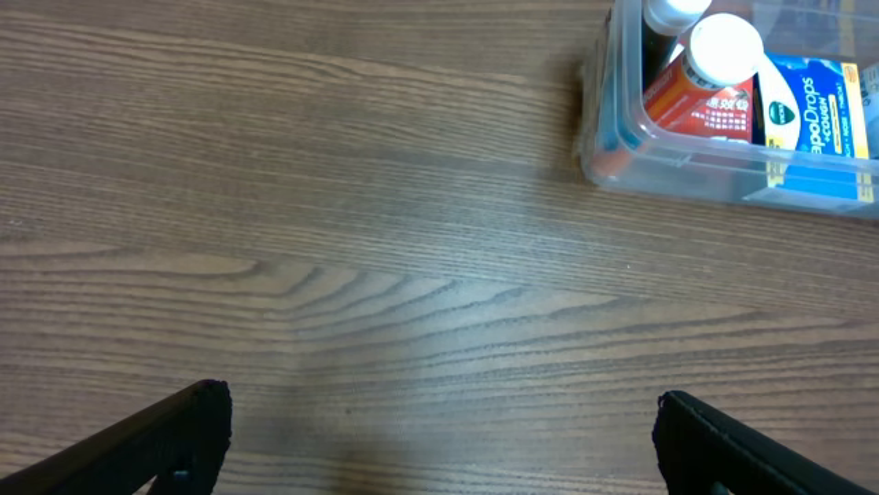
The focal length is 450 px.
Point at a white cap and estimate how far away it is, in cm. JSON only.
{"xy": [724, 47], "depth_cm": 20.2}
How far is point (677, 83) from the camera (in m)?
0.223
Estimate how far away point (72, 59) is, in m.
0.318
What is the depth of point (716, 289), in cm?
32.6
